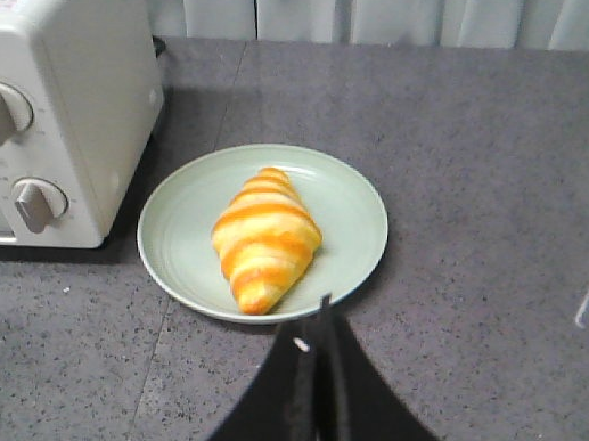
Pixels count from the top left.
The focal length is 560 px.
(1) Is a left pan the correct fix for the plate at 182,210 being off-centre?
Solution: yes
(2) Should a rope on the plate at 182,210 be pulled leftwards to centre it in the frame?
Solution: no
